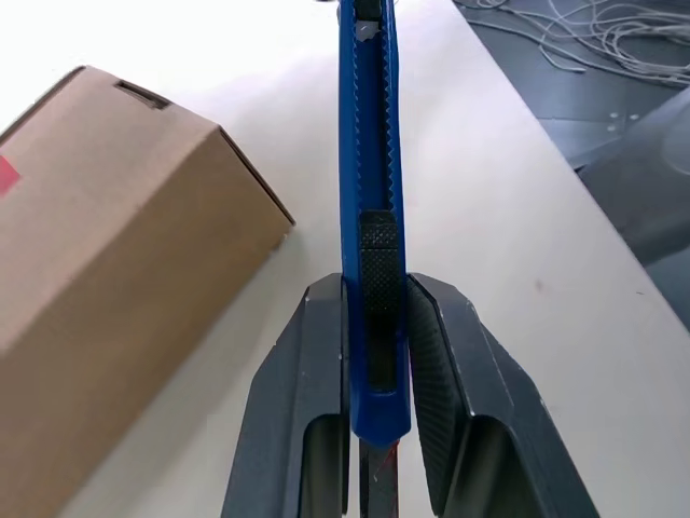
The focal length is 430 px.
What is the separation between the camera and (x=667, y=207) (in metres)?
0.302

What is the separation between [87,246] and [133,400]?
0.216ft

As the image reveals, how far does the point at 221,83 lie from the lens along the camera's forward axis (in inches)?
10.43

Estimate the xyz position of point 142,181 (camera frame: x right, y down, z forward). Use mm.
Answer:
(-58, -23, 122)

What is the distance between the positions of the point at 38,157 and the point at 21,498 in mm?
115

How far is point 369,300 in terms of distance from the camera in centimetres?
9.2

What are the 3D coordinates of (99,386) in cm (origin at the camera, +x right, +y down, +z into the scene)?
(-8.0, 4.1, 13.7)

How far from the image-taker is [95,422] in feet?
0.471

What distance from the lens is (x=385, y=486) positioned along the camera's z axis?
9.8 centimetres

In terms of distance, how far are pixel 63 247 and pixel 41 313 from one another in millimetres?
20

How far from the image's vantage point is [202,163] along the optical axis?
0.126 metres

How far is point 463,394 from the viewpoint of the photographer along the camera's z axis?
6.0 cm

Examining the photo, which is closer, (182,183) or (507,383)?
(507,383)

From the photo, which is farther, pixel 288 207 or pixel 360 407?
pixel 288 207

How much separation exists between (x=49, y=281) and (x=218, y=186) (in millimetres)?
54

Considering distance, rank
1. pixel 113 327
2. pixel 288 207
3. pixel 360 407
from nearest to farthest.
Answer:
1. pixel 360 407
2. pixel 113 327
3. pixel 288 207

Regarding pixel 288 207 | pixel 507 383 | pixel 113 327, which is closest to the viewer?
pixel 507 383

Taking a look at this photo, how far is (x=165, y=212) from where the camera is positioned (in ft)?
0.411

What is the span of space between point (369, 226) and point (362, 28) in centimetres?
5.4

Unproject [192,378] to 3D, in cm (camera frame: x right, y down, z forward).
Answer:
(-5.9, 4.6, 16.5)

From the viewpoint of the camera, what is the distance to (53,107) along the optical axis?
0.167m

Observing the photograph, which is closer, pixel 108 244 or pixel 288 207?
pixel 108 244

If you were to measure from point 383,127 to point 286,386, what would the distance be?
0.225 ft
